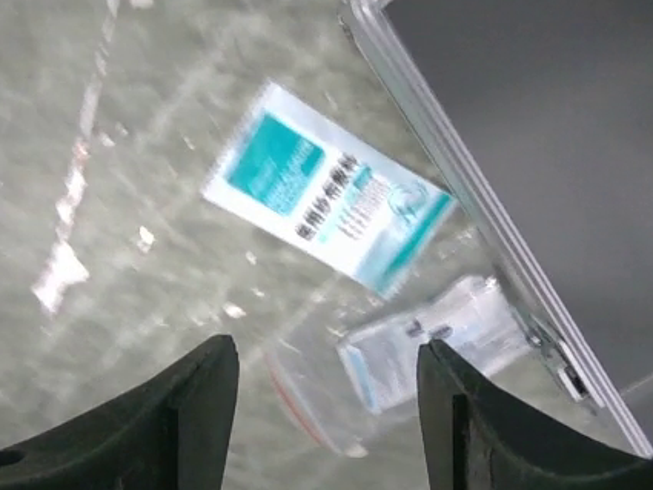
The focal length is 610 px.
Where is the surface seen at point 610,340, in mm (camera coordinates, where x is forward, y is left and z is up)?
(302, -146, -49)

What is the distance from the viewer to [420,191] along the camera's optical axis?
0.275 metres

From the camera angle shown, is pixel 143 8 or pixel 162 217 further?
pixel 162 217

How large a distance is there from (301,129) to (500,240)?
0.131 metres

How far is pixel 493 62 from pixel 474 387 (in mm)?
188

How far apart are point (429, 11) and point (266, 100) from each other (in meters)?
0.076

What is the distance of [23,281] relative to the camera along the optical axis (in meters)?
0.287

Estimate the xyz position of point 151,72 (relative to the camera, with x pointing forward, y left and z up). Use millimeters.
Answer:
(257, 72, 71)

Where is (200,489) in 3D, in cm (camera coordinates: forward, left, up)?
(10.3, 2.2, -4.2)

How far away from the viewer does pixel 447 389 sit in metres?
0.105

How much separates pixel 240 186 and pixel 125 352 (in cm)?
10.5

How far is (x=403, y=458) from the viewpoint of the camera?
1.084 ft

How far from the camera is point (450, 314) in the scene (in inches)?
11.26

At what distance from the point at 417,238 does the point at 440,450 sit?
7.01 inches

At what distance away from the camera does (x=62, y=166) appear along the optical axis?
269 mm

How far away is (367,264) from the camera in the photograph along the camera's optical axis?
28.8 cm

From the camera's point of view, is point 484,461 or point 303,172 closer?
point 484,461

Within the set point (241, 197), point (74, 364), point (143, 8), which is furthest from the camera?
point (74, 364)

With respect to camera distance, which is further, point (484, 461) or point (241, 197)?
point (241, 197)

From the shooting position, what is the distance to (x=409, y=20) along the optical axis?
25.0 cm

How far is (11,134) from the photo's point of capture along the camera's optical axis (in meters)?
0.263

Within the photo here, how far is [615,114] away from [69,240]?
0.827 ft

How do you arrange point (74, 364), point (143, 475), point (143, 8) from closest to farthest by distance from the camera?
point (143, 475) → point (143, 8) → point (74, 364)
